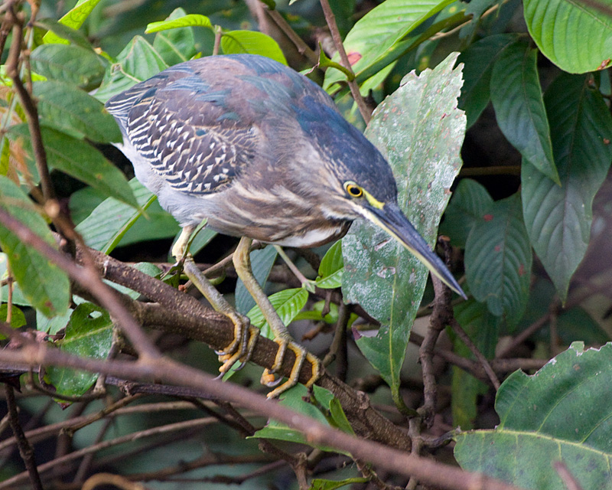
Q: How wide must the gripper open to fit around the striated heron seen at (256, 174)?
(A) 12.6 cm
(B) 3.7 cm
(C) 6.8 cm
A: (A) 12.6 cm
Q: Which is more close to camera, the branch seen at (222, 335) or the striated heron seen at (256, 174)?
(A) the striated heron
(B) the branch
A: (B) the branch
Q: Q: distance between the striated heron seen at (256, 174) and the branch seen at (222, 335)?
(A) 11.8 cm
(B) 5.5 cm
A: (A) 11.8 cm
